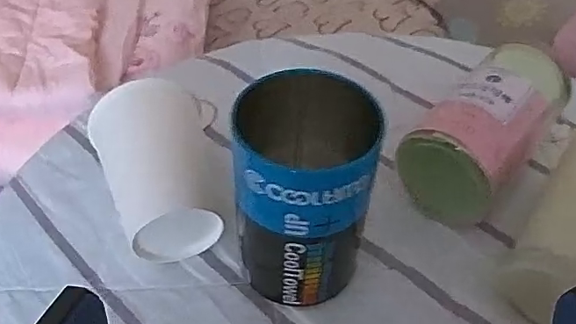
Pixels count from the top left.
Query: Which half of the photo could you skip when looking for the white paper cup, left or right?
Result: Right.
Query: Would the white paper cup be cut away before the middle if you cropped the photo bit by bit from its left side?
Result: Yes.
